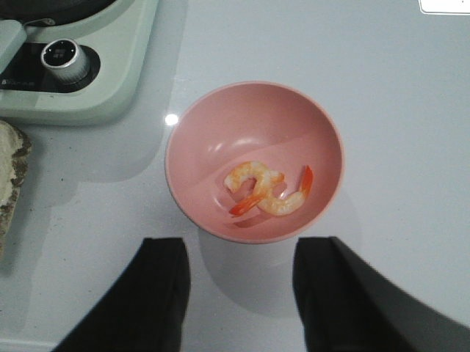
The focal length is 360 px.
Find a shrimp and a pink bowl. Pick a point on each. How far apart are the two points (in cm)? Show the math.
Shrimp: at (266, 177), depth ≈ 30.3 cm
Pink bowl: at (265, 122), depth ≈ 31.7 cm
Difference in the image plane ≈ 4.8 cm
Depth difference = 31.7 − 30.3 = 1.4 cm
Total distance = √(difference in the image plane² + depth difference²) = √(4.8² + 1.4²) = 5.0 cm
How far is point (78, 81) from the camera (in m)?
0.308
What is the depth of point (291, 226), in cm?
26.2
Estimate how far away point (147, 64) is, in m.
0.387
